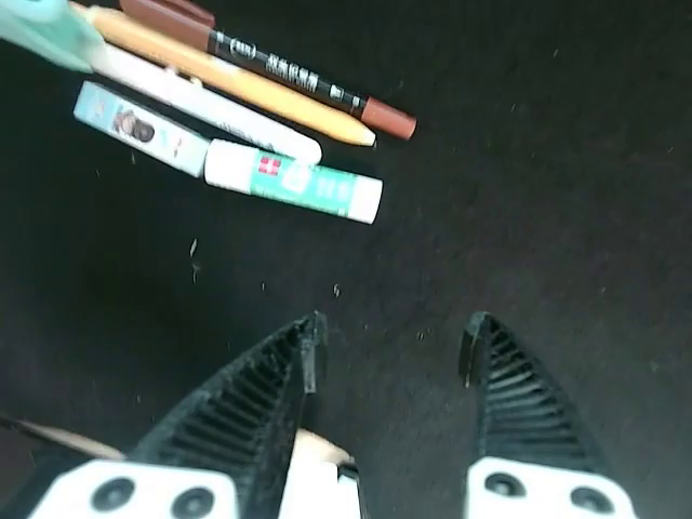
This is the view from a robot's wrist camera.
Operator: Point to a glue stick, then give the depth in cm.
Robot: (293, 180), 23 cm
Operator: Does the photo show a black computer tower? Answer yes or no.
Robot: No
